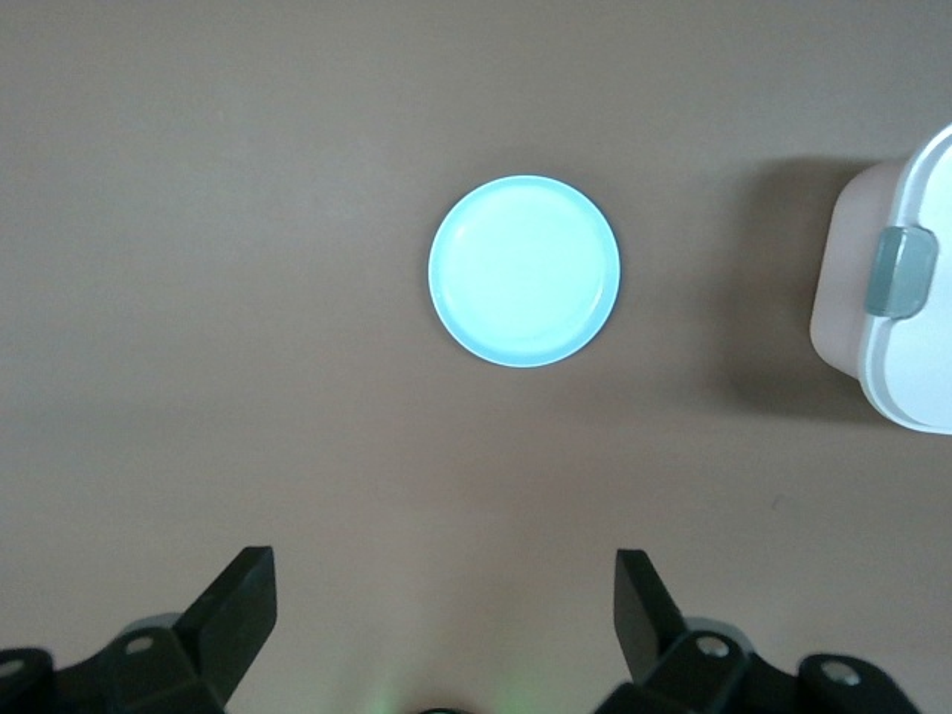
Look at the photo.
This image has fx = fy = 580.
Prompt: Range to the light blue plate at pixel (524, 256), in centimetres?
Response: About 57 cm.

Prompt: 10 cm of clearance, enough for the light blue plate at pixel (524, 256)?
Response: no

